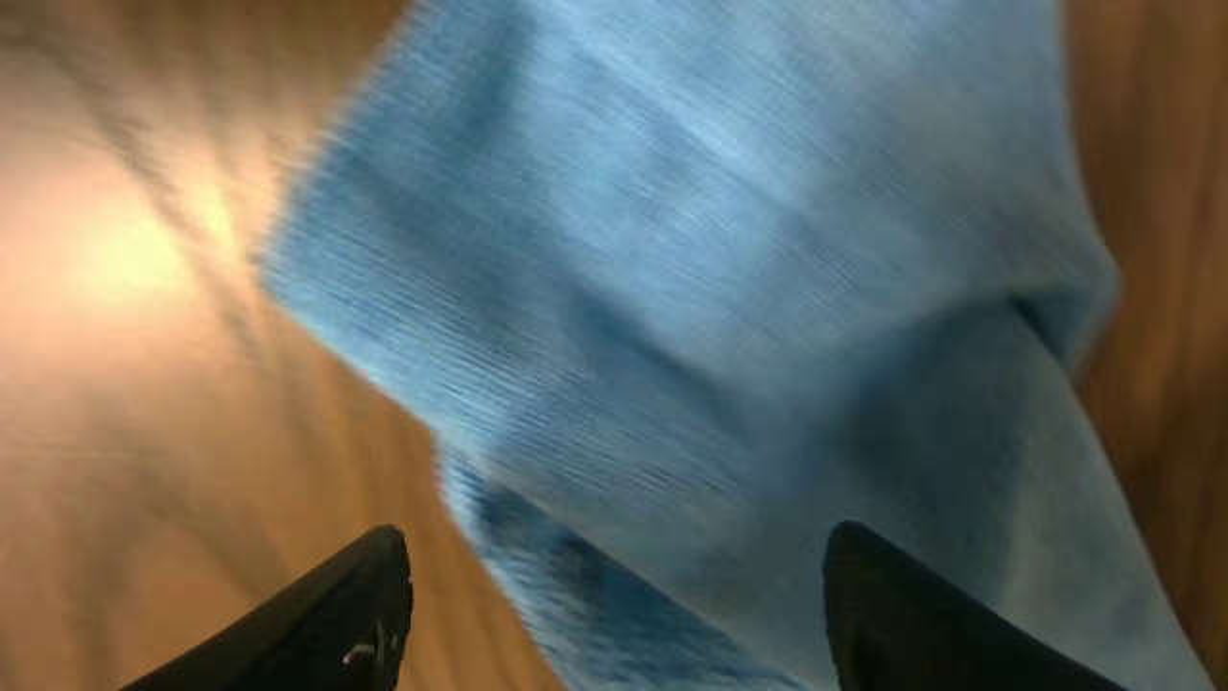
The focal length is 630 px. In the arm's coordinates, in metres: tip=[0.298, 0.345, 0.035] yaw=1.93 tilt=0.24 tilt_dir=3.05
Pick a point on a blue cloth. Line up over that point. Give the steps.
Blue cloth: at (687, 242)
Going straight down, the gripper lands at: (592, 486)
Gap right in the picture ≈ 0.019 m
Gap up in the picture ≈ 0.047 m
Picture right, in the arm's axes = (cos(yaw), sin(yaw)) = (cos(1.93), sin(1.93)) = (-0.352, 0.936)
Picture up, in the arm's axes = (-sin(yaw), cos(yaw)) = (-0.936, -0.352)
Move = gap right · picture right + gap up · picture up = 0.019 · (-0.352, 0.936) + 0.047 · (-0.936, -0.352) = (-0.051, 0.001) m
Goal = tip + move = (0.298, 0.345) + (-0.051, 0.001) = (0.247, 0.346) m
Distance to move = √((-0.051)² + 0.001²) = 0.051 m
Lined up already (within 0.02 m)? 0.051 ≥ 0.02, so no
